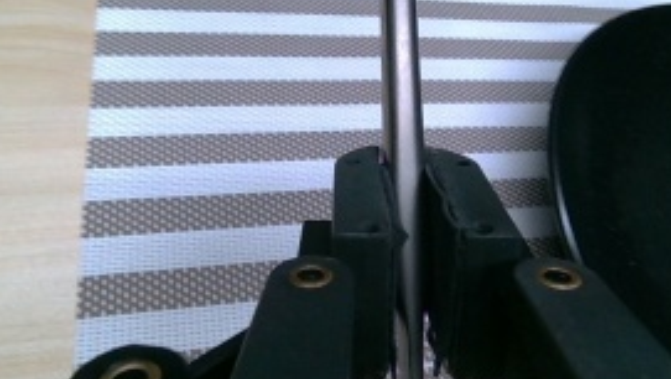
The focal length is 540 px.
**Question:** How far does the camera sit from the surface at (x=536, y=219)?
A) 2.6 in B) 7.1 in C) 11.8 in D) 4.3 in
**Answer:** B) 7.1 in

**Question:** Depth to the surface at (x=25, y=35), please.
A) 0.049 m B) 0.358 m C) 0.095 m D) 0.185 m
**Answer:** D) 0.185 m

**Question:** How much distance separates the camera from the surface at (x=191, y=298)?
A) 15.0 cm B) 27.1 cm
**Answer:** A) 15.0 cm

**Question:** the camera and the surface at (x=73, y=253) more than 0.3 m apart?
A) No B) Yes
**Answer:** A) No

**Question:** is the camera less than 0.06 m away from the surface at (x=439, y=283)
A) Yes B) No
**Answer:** B) No

